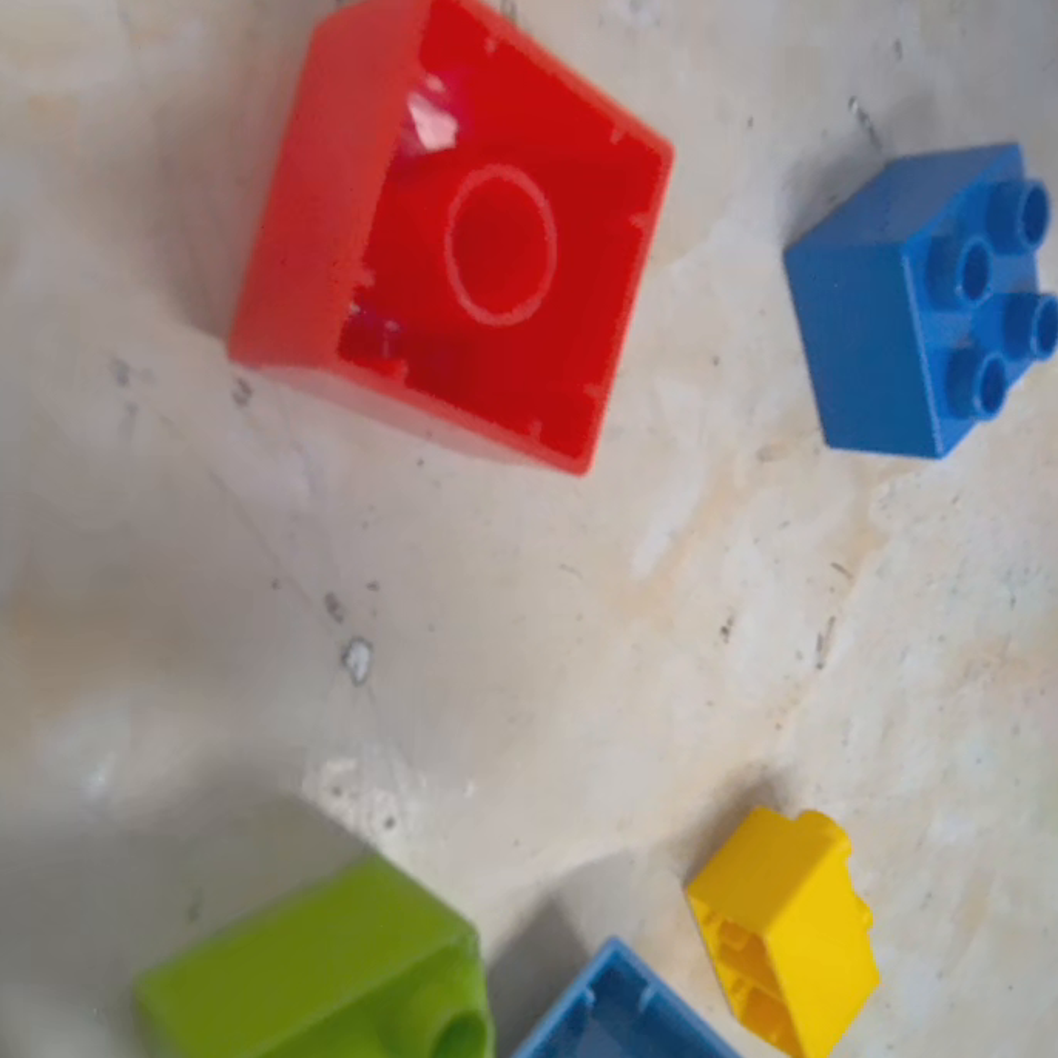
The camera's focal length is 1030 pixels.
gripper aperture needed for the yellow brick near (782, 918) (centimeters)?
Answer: Best guess: 2.4cm.
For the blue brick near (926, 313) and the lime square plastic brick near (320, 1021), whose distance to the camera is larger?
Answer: The blue brick is further.
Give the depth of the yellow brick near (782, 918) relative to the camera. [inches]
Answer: Roughly 5.8in from the viewpoint.
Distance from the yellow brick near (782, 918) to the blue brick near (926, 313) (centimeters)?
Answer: About 8.0cm apart.
